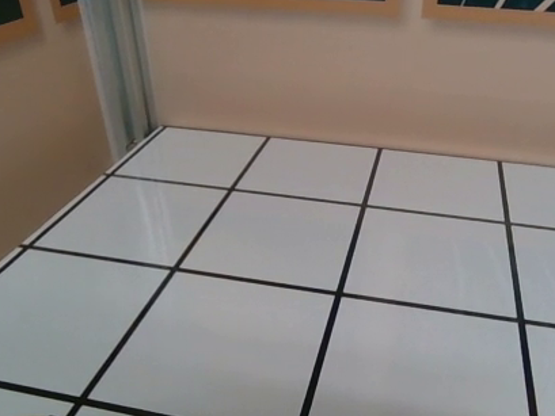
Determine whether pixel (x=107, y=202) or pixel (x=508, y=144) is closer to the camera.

pixel (x=107, y=202)

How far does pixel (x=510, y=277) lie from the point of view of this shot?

about 12.1 inches

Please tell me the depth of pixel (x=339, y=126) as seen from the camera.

about 19.6 inches

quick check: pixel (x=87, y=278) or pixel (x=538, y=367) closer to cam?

pixel (x=538, y=367)

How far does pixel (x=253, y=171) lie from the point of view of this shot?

about 17.1 inches

